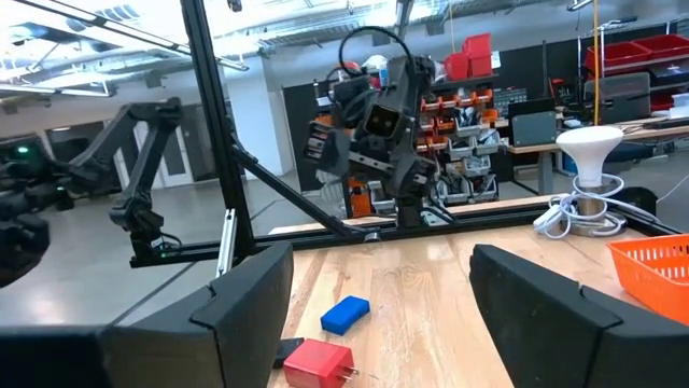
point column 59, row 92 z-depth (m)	4.53
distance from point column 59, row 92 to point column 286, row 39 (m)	3.08
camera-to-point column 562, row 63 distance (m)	4.30
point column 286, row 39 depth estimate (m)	4.80
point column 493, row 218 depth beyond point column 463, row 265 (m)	0.13
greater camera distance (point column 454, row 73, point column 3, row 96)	point column 3, row 96
